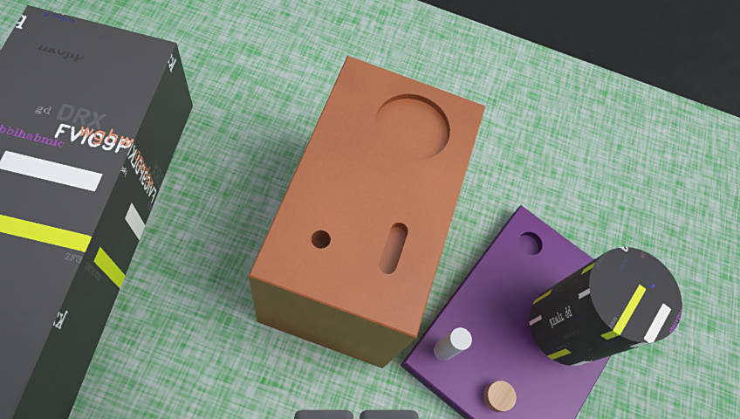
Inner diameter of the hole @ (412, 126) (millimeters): 30
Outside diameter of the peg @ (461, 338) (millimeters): 9
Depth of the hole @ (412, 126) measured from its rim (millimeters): 3
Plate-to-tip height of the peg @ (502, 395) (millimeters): 6
